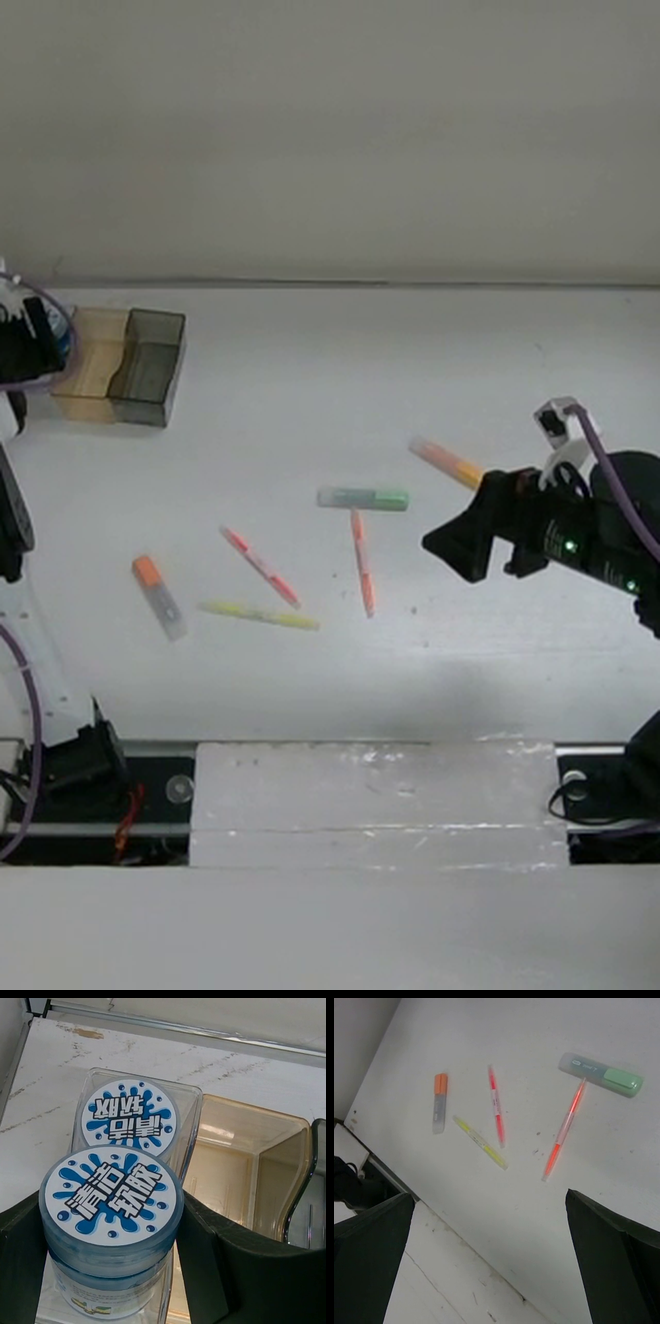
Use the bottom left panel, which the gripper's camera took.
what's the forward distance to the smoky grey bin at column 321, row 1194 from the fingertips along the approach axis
Estimated 4.5 centimetres.
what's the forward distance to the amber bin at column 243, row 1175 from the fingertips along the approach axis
Estimated 5.9 centimetres.
